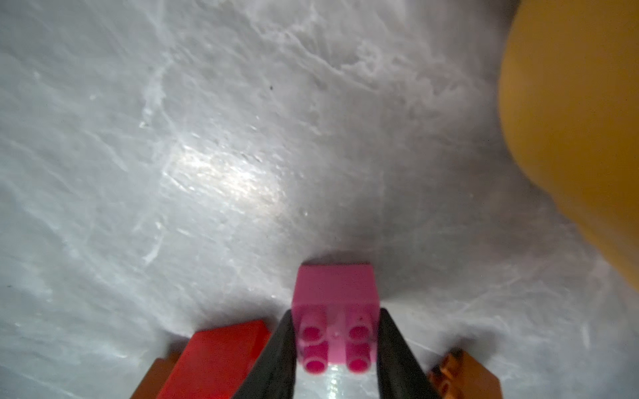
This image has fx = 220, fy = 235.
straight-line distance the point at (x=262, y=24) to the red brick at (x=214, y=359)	12.3 cm
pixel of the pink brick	(x=333, y=304)
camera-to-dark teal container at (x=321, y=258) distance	Dark teal container not found
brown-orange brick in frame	Yes
